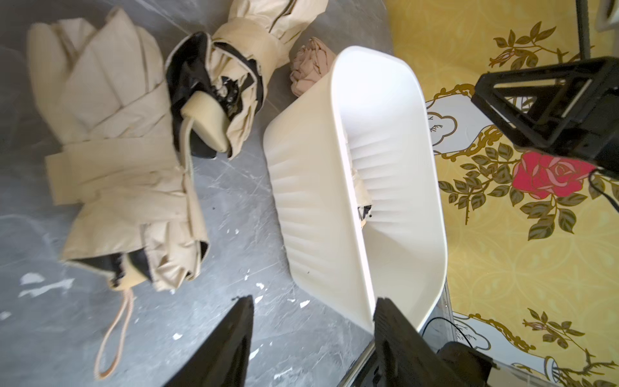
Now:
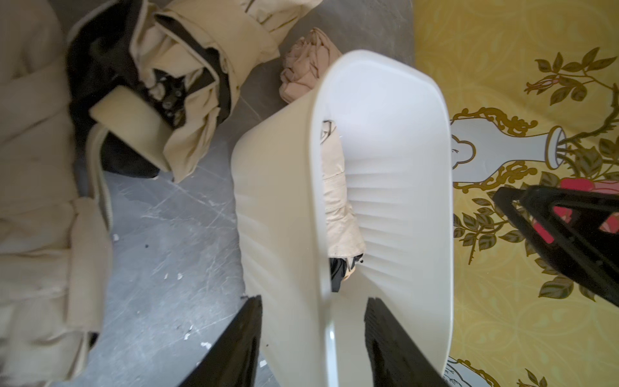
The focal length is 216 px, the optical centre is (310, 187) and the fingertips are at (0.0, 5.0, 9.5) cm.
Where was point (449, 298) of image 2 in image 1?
[442, 232]
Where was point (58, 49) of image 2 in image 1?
[163, 71]
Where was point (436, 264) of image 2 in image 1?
[428, 203]
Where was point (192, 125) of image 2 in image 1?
[244, 113]
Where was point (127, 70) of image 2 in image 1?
[205, 79]
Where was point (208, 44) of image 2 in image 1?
[250, 57]
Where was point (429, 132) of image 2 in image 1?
[408, 102]
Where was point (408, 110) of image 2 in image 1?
[390, 87]
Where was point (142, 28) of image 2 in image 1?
[210, 52]
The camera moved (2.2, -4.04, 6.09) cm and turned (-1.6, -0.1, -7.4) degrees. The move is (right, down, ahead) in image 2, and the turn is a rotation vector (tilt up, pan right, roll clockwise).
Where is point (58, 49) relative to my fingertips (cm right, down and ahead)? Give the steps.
In image 1: (163, 71)
Lens distortion: small
With the camera's turn undone = (163, 71) rotated by (1.6, 0.1, 7.4) degrees = (178, 45)
Shift in x = 178 − 58 = 120 px
Pixels from centre = 178 − 310 = -132 px
Depth = (focal length × move right − pixels from centre × move ahead) ÷ shift = (216 × 2.2 − (-132) × 6.09) ÷ 120 = (475.2 − (-803.88)) ÷ 120 = 1279.08 ÷ 120 = 10.7 cm
Right of the camera ≈ -12.6 cm
Down from the camera ≈ -6.4 cm
From the fingertips = (right, down, depth) − fingertips = (-12.6, -6.4, 10.7) − (0.0, 5.0, 9.5) = (-12.6, -11.4, 1.2) cm
Is that point where the fingertips would close? no
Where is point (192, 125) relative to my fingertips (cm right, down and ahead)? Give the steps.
In image 1: (244, 113)
Lens distortion: small
With the camera's turn undone = (244, 113) rotated by (1.6, 0.1, 7.4) degrees = (254, 98)
Shift in x = 254 − 192 = 62 px
Pixels from centre = 254 − 310 = -56 px
Depth = (focal length × move right − pixels from centre × move ahead) ÷ shift = (216 × 2.2 − (-56) × 6.09) ÷ 62 = (475.2 − (-341.04)) ÷ 62 = 816.24 ÷ 62 = 13.2 cm
Right of the camera ≈ -7.2 cm
Down from the camera ≈ -3.6 cm
From the fingertips = (right, down, depth) − fingertips = (-7.2, -3.6, 13.2) − (0.0, 5.0, 9.5) = (-7.2, -8.6, 3.7) cm
Is that point where the fingertips would close? no
